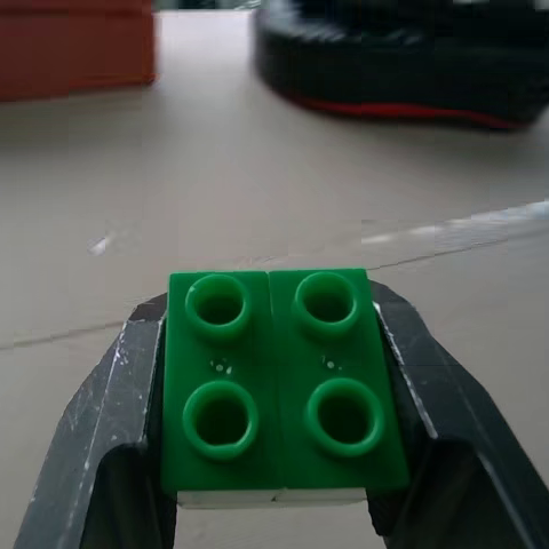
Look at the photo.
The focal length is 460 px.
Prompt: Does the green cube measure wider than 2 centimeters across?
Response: yes

